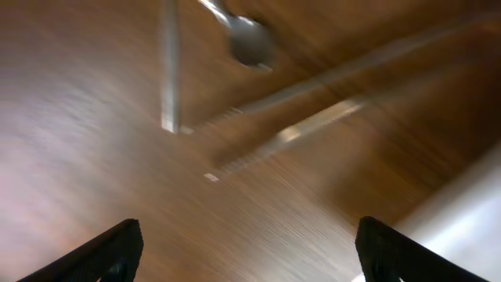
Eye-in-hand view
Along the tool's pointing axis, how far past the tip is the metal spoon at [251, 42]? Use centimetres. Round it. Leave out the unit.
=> 12
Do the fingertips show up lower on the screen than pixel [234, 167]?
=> yes
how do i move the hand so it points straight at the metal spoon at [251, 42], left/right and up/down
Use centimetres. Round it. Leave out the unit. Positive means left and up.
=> [0, 6]
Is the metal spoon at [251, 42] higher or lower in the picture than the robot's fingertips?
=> higher
